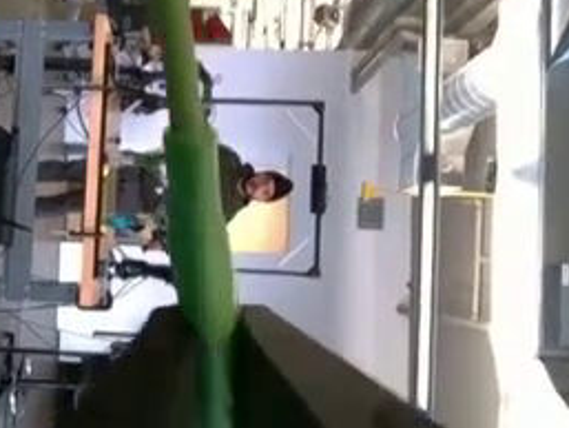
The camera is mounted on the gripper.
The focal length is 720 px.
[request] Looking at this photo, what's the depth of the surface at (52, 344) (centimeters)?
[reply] 346 centimeters
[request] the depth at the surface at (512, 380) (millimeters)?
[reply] 3446 millimeters
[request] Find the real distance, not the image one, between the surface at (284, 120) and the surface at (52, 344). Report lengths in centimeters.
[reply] 184 centimeters
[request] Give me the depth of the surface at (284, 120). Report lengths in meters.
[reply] 4.27 meters
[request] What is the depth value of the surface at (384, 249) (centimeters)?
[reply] 430 centimeters
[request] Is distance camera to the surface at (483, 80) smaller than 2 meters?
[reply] Nope
